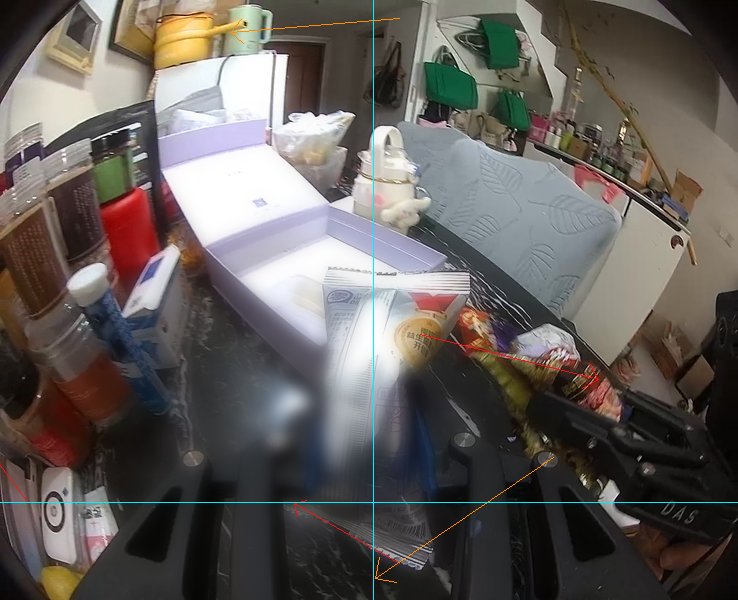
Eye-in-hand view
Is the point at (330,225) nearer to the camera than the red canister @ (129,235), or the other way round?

the red canister @ (129,235)

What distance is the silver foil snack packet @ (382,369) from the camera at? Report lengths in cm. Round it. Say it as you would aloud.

nine centimetres

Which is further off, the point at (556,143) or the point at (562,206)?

the point at (556,143)

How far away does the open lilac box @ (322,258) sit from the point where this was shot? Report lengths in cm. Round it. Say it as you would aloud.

forty-one centimetres

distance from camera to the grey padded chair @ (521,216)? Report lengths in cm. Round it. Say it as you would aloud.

fifty-one centimetres

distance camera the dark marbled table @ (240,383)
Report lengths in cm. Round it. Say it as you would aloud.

twenty-four centimetres

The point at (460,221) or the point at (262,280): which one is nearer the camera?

the point at (262,280)

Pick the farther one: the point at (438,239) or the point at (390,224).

the point at (438,239)

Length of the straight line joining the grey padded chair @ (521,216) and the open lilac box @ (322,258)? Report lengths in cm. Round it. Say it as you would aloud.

forty-three centimetres

